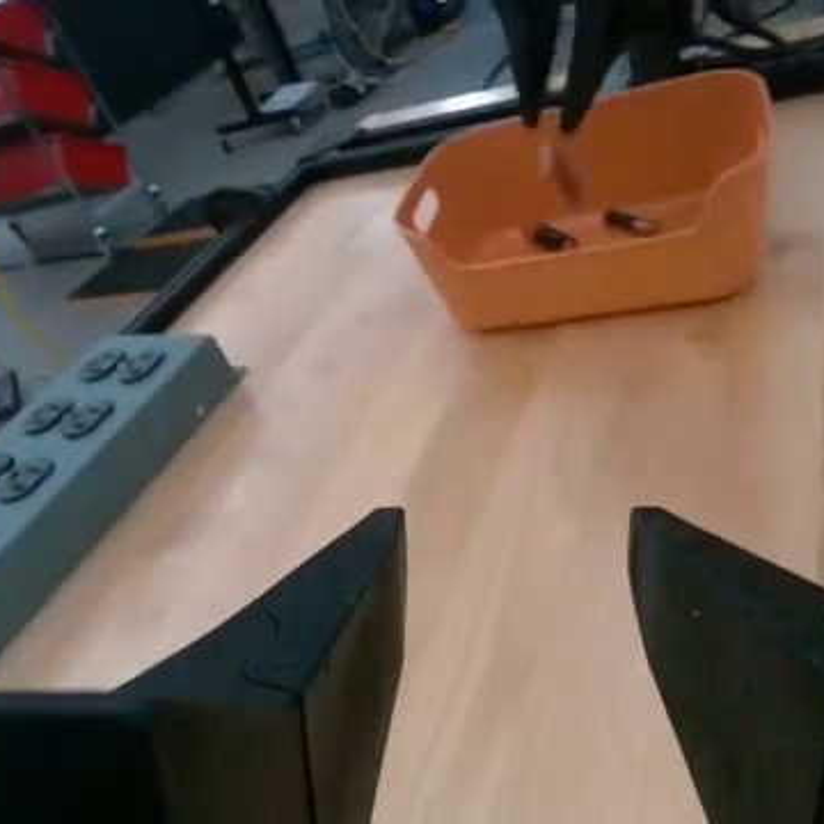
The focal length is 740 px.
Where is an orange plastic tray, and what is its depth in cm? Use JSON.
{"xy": [667, 149], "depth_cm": 44.8}
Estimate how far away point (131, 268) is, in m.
3.379
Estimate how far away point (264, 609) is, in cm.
7.4
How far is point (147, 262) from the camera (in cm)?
336.4
